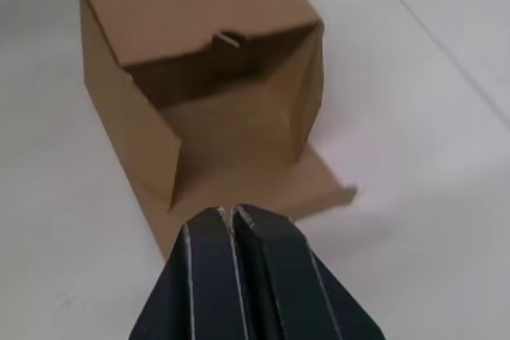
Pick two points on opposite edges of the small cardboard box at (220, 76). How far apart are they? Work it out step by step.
Real span ≈ 11.8 cm
Endpoints: (97, 106), (321, 53)
Apparent span = √((321 - 97)² + (106 - 53)²) = 230 px
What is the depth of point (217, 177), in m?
0.273
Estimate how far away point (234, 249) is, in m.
0.076
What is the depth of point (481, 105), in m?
0.338
